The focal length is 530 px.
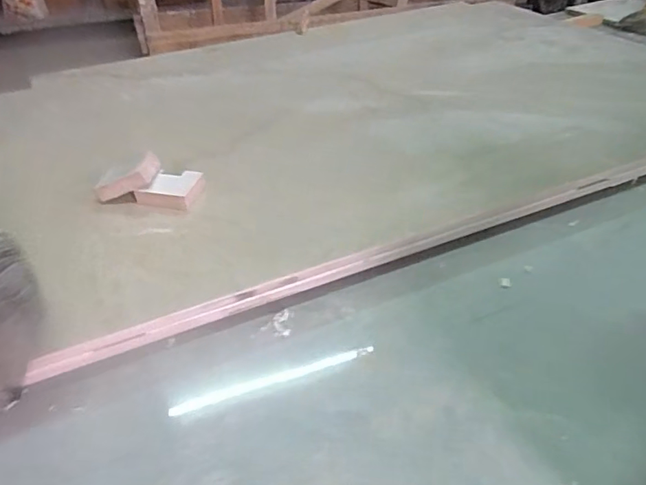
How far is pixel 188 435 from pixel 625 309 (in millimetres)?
332

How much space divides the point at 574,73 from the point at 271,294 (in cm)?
54.2

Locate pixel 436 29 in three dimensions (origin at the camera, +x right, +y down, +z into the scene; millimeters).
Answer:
(186, -354, 876)

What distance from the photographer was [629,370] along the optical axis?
14.53 inches

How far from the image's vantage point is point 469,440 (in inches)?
12.96

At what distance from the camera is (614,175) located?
1.667 ft

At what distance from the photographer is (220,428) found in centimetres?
33.5

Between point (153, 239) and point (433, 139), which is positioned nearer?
point (153, 239)

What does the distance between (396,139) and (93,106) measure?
15.67 inches

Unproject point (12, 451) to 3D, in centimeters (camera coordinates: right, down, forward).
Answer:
(-19.3, 12.9, 32.2)

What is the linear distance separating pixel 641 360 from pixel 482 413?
0.406 ft

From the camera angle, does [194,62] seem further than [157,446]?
Yes

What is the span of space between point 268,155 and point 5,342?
12.79 inches

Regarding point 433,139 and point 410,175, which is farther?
point 433,139

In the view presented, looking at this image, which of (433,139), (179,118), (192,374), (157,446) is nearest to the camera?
(157,446)

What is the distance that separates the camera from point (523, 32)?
0.833m

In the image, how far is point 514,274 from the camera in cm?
44.5

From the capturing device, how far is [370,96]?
0.648m

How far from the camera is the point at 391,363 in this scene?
1.225 feet

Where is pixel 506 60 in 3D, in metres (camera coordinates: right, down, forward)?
(0.255, -0.255, 0.746)

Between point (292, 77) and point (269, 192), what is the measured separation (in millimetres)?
288

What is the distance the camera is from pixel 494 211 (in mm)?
463

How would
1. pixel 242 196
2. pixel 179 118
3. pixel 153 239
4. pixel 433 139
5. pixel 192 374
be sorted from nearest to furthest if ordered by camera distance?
pixel 192 374 → pixel 153 239 → pixel 242 196 → pixel 433 139 → pixel 179 118
